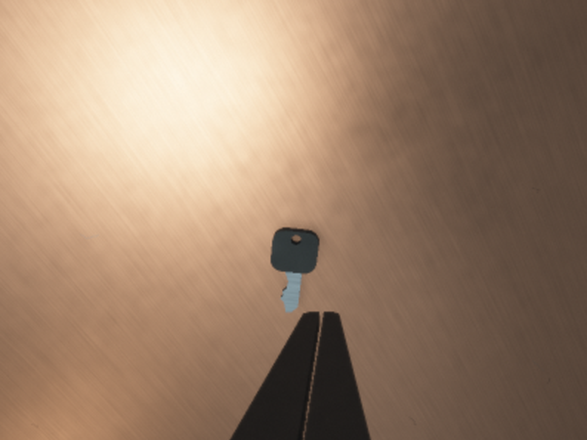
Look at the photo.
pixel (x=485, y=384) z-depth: 7.8 inches
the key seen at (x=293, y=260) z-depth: 6.9 inches
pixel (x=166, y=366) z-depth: 8.1 inches
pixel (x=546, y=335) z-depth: 7.3 inches
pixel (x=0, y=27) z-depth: 6.0 inches
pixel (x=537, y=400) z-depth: 7.9 inches
